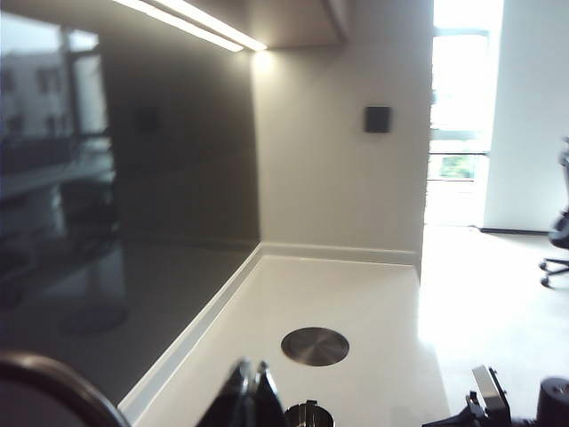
1. Estimate the distance from the camera to the bright open floor at (497, 294).
[A] 1.0m
[B] 2.8m
[C] 1.7m
[D] 4.7m
B
2. How far apart are the surface at (242, 318) and the bright open floor at (497, 294) in real space, point to point?
[A] 2.3m
[B] 5.0m
A
3. How long would a straight line from the white end wall at (337, 161) to the surface at (308, 361) be?
[A] 0.8m
[B] 6.4m
[C] 3.1m
[D] 1.5m
A
4. What's the range from the camera to the white end wall at (337, 161)?
[A] 1.5m
[B] 2.3m
A
5. Is the round steel disc at (315, 345) located more distant from the camera compared to the surface at (524, 275)?
[A] Yes
[B] No
B
6. Quick one: depth of the surface at (268, 345)?
[A] 1.8m
[B] 3.2m
[C] 1.0m
C
7. What's the as-the-crow-flies distance from the surface at (524, 275) to the round steel disc at (315, 345)?
[A] 1.4m
[B] 2.7m
B
